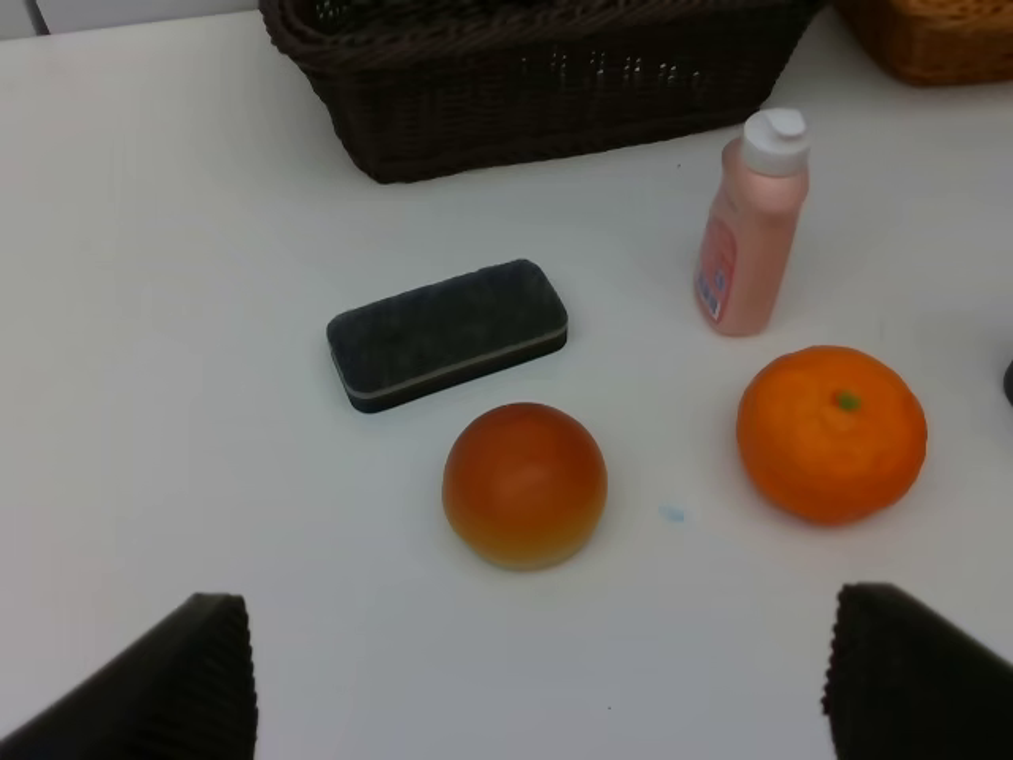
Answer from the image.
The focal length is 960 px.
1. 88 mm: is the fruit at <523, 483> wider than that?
no
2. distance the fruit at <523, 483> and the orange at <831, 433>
about 114 mm
